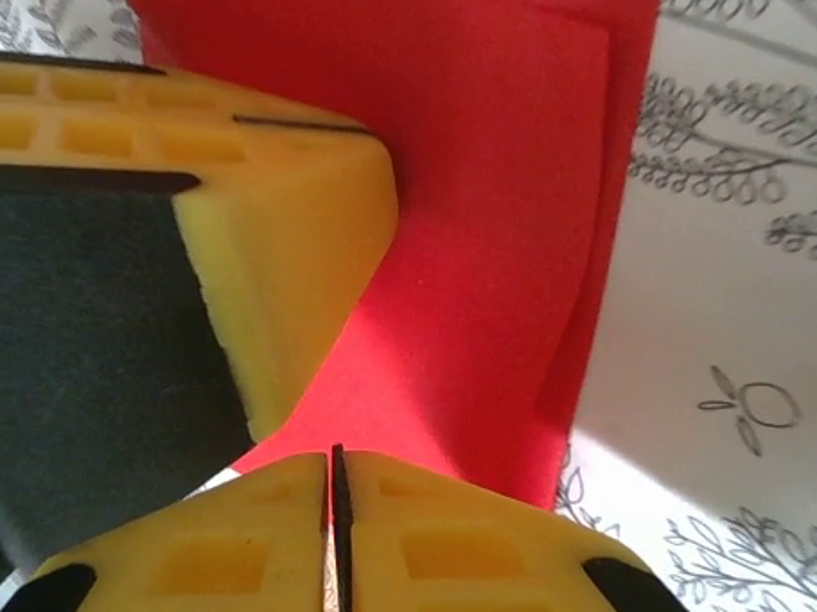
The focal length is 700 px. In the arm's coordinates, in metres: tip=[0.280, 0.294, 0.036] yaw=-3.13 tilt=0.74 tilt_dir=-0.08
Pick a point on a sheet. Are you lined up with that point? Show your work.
Sheet: pixel (465, 144)
Where the gripper would land, going straight down: (443, 393)
Error right in the image ≈ 0.001 m
Error up in the image ≈ 0.041 m
Image right, in the arm's axes = (cos(yaw), sin(yaw)) = (cos(-3.13), sin(-3.13)) = (-1.000, -0.012)
Image up, in the arm's axes = (-sin(yaw), cos(yaw)) = (0.012, -1.000)
Move = error right × image right + error up × image up = 0.001 × (-1.000, -0.012) + 0.041 × (0.012, -1.000) = (-0.001, -0.041) m
Target = tip + move = (0.280, 0.294) + (-0.001, -0.041) = (0.279, 0.253) m
Distance to move = √((-0.001)² + (-0.041)²) = 0.041 m
Lined up (within 0.02 m)? 0.041 ≥ 0.02, so no
